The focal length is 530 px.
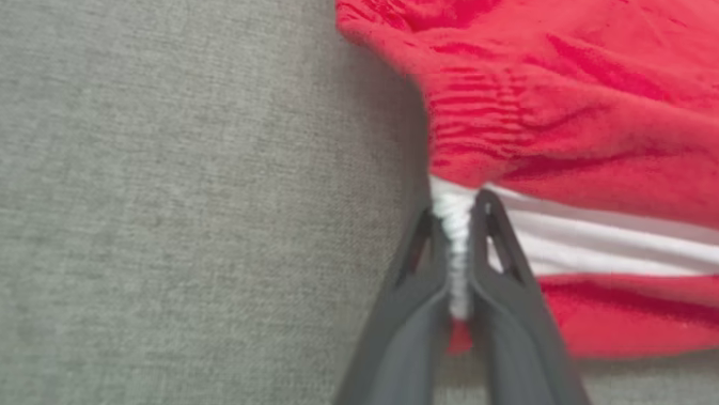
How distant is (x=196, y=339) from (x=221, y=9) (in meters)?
0.111

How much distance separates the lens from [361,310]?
5.39 inches

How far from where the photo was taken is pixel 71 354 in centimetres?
12.1

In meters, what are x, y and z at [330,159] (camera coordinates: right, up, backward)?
(-0.008, 0.013, -0.158)

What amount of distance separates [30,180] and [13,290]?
0.090 ft

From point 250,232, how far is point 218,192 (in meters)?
0.014

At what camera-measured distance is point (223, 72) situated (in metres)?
0.168

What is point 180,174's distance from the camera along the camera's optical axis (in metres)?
0.147

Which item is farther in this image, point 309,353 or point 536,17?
point 536,17

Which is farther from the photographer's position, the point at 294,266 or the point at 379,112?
the point at 379,112

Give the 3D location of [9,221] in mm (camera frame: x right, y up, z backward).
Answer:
(-76, -4, -133)

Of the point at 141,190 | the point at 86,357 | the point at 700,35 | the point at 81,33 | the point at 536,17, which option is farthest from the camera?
the point at 700,35

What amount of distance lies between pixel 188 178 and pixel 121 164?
0.016 metres

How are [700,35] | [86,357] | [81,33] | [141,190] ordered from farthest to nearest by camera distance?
[700,35]
[81,33]
[141,190]
[86,357]

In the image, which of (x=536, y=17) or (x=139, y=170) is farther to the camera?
(x=536, y=17)

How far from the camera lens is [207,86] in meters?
0.164

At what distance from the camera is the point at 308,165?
15.5 cm

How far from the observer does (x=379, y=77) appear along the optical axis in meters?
0.181

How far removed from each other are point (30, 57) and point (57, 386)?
0.090m

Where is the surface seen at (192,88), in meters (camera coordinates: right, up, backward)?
(-0.047, 0.033, -0.162)

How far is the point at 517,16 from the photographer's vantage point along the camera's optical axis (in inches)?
7.79

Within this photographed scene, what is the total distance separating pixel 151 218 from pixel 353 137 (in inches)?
2.31

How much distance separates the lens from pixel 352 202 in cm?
15.2
